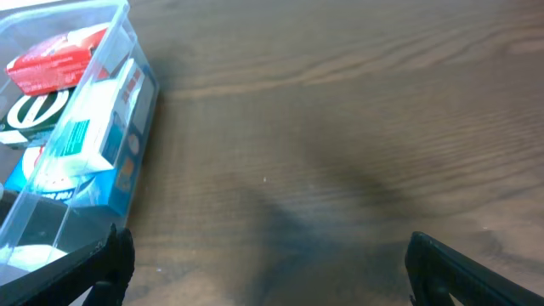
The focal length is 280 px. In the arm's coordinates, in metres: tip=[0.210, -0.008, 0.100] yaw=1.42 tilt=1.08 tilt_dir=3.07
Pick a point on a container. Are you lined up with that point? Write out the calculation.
Container: pixel (72, 192)
Going straight down, the gripper lands at: (295, 304)
Error right in the picture ~ -0.174 m
Error up in the picture ~ 0.078 m
Picture right, in the arm's axes = (cos(yaw), sin(yaw)) = (cos(1.42), sin(1.42)) = (0.150, 0.989)
Picture up, in the arm's axes = (-sin(yaw), cos(yaw)) = (-0.989, 0.150)
Move = error right * picture right + error up * picture up = -0.174 * (0.150, 0.989) + 0.078 * (-0.989, 0.150) = (-0.103, -0.160) m
Goal = tip + move = (0.210, -0.008) + (-0.103, -0.160) = (0.107, -0.168) m
Distance to move = sqrt((-0.103)**2 + (-0.160)**2) = 0.190 m
Lined up (within 0.02 m)? 0.190 >= 0.02, so no
